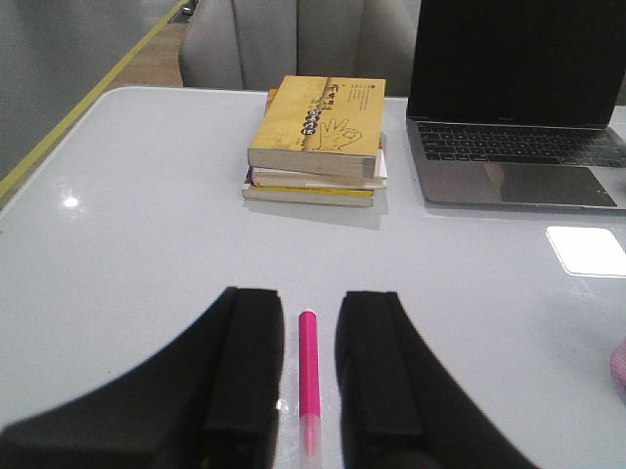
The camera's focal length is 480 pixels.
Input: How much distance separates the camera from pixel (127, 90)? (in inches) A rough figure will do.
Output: 31
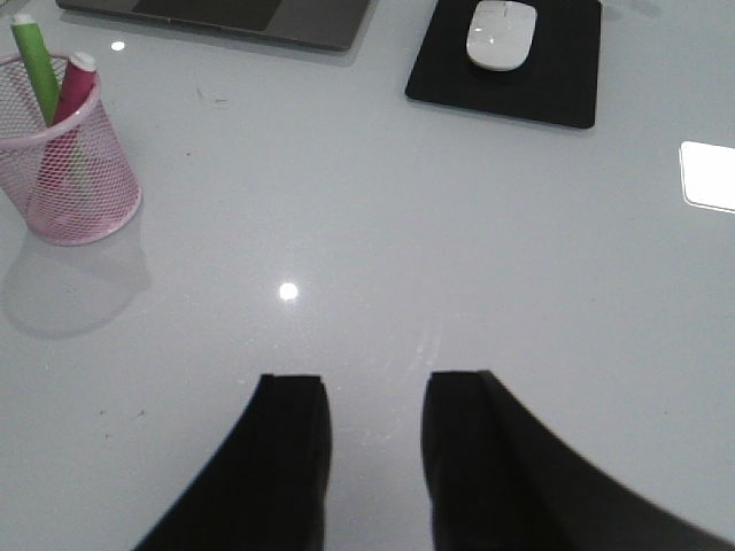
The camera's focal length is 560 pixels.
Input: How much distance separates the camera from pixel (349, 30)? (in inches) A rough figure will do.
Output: 21
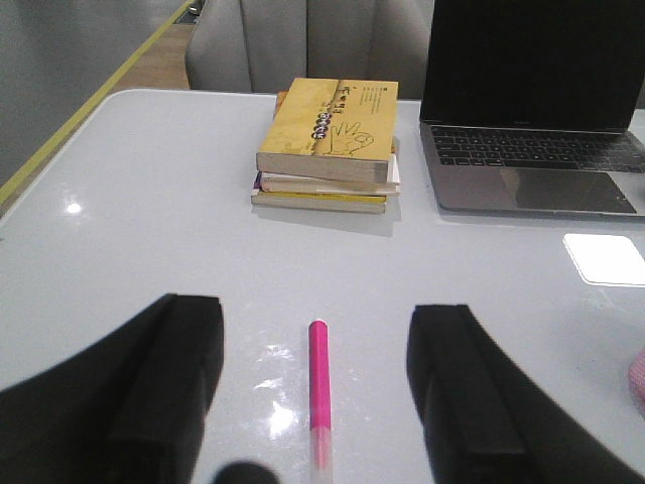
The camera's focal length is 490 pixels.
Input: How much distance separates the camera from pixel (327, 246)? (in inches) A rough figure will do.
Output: 20
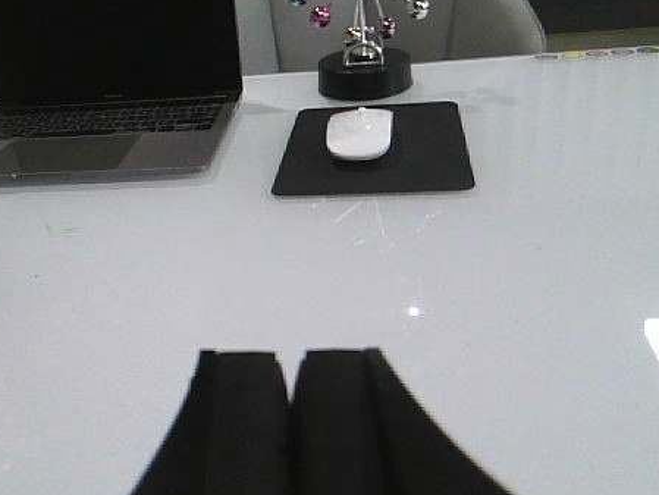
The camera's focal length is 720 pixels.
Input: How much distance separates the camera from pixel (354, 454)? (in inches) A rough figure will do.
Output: 4
